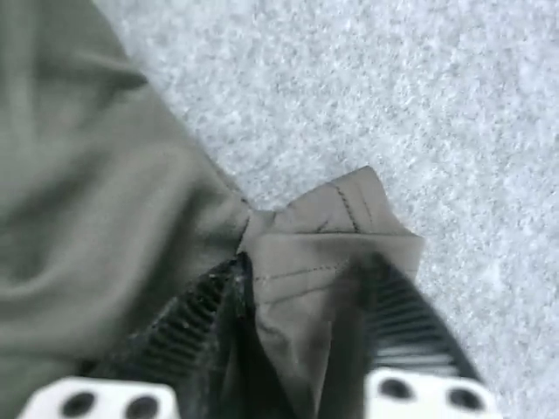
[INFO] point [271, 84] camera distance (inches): 4.7
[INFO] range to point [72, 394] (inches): 2.9
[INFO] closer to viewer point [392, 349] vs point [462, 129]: point [392, 349]
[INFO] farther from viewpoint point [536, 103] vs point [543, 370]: point [543, 370]
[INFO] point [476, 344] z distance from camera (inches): 6.7
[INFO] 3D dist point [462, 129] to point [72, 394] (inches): 5.7
